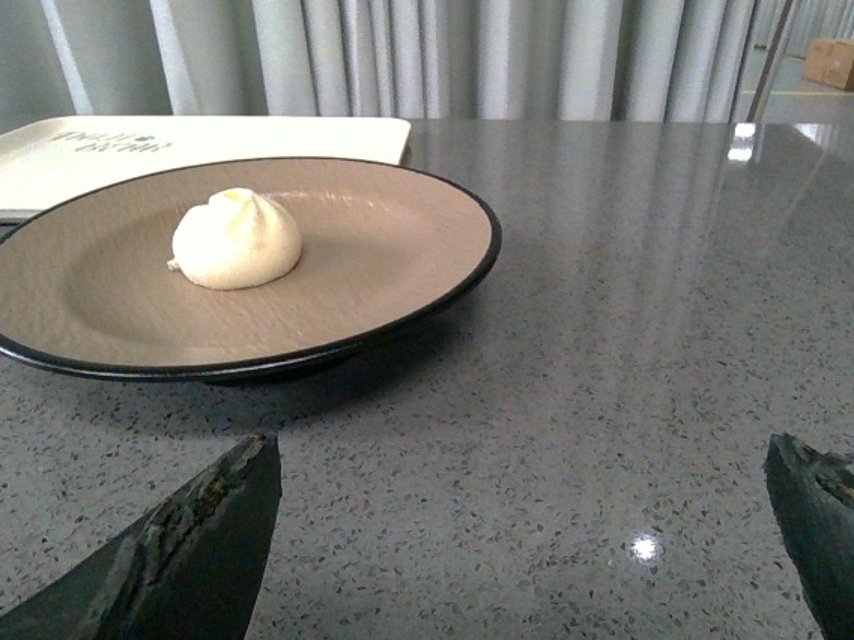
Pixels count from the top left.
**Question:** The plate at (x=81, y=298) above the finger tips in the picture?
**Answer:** Yes.

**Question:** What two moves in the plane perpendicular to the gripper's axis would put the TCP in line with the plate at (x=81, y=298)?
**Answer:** Left: 17.3 cm / down: 5.2 cm.

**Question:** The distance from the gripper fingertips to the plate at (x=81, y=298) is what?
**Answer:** Roughly 23.4 cm.

